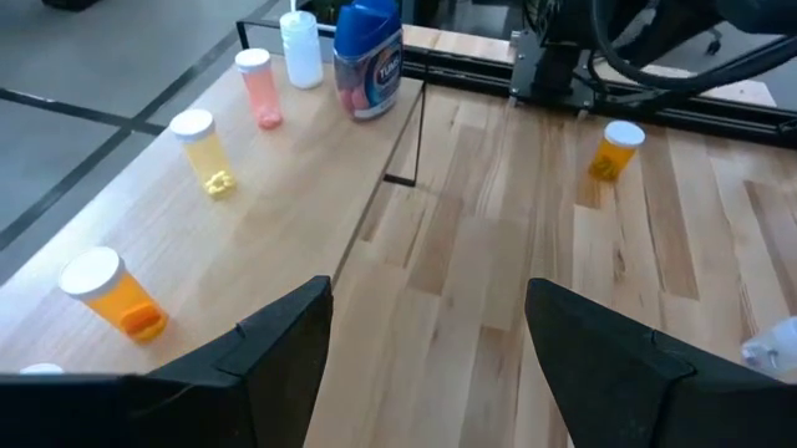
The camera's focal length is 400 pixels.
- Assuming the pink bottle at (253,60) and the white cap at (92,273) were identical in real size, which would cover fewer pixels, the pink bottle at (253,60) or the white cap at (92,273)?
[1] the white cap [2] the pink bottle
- 2
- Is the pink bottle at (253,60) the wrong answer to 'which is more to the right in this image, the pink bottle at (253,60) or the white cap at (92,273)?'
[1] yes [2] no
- 2
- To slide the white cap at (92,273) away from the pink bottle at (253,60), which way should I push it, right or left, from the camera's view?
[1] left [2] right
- 1
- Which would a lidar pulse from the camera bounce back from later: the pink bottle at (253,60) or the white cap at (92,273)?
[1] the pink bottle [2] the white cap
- 1
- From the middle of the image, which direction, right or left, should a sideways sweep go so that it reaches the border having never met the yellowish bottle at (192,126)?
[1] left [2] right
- 2
